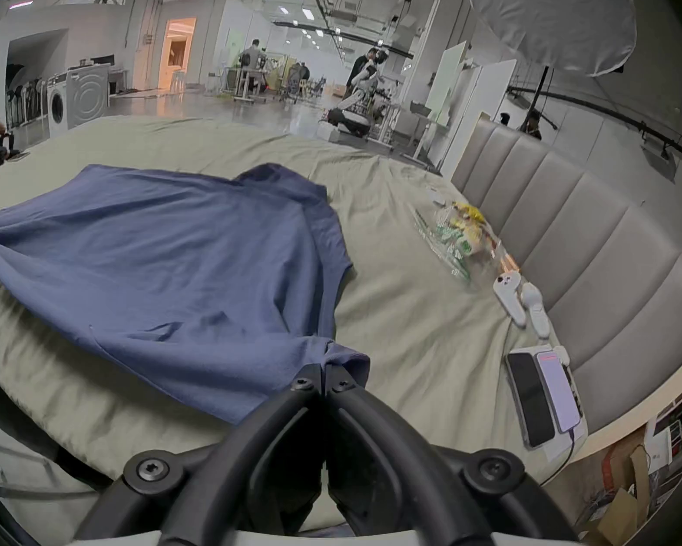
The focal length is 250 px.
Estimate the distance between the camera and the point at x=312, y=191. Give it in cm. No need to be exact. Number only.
50

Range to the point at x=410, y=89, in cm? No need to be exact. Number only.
437

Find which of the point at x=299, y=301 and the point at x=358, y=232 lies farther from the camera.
point at x=358, y=232

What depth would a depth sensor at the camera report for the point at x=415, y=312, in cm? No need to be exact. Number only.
36

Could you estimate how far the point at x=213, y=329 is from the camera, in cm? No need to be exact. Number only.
24

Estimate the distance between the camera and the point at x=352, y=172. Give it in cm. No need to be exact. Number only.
72

